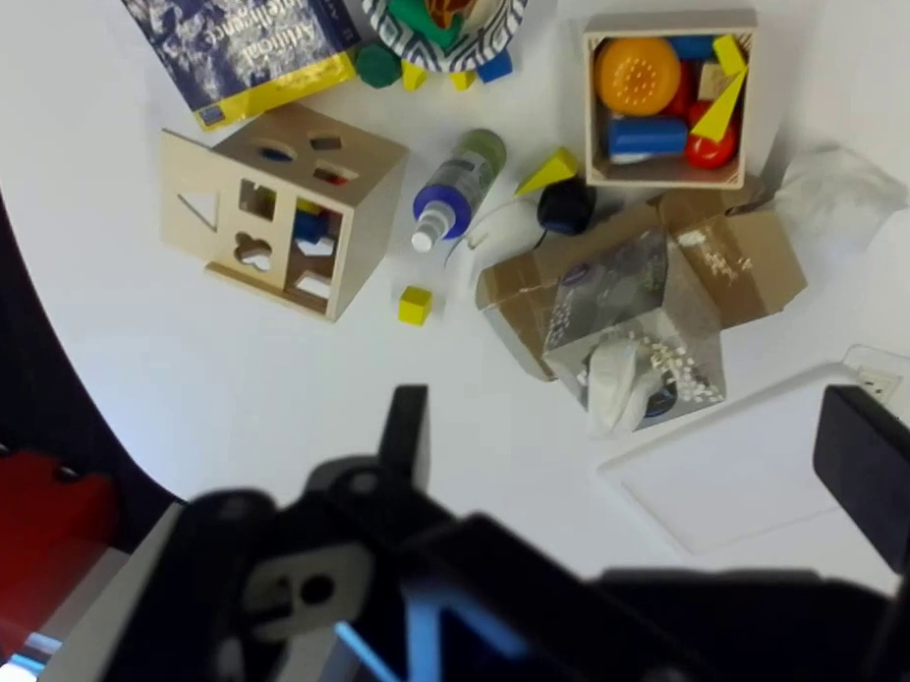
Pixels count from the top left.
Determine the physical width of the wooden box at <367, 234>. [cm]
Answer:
Something like 23.6 cm.
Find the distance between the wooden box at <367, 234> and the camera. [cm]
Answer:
Maybe 70.6 cm.
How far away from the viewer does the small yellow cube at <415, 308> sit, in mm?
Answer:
Approximately 836 mm.
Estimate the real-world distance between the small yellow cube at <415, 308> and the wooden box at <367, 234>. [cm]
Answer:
Roughly 15.1 cm in a straight line.
